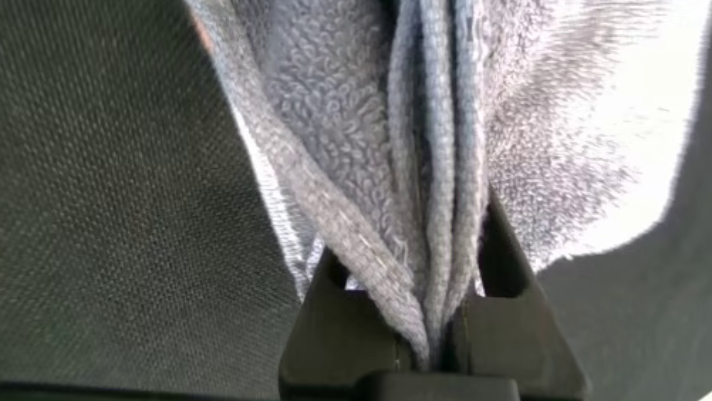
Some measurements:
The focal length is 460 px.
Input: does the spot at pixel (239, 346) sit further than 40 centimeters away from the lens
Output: nope
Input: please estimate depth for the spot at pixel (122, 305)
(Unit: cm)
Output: Around 12.8 centimeters.
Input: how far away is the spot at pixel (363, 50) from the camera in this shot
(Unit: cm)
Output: 10.3 centimeters.
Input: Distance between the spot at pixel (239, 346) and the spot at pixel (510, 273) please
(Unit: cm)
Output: About 9.3 centimeters apart.
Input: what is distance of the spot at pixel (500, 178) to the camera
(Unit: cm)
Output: Maybe 15.7 centimeters.
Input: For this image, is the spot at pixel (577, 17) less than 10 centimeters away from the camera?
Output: nope
